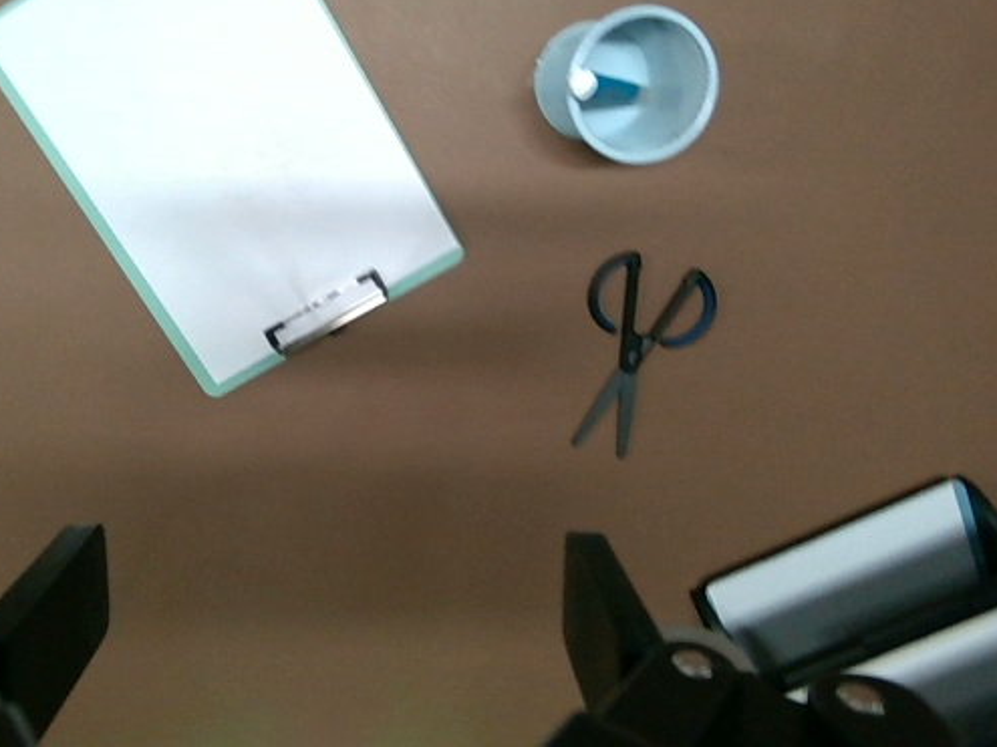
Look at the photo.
* **gripper-frame up/down to the white clipboard at x=180, y=71:** 15.0 cm up
* **the white clipboard at x=180, y=71 lateral side:** Left
